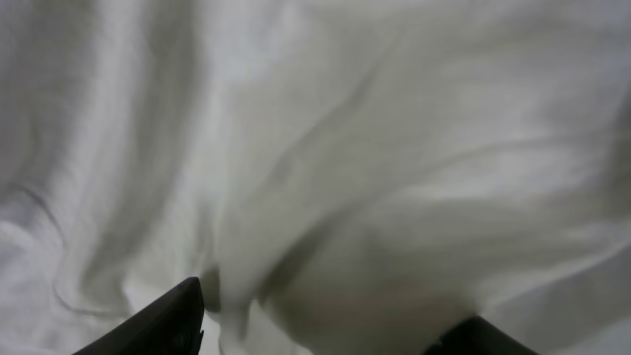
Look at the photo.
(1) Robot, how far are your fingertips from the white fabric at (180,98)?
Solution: Approx. 3.0 in.
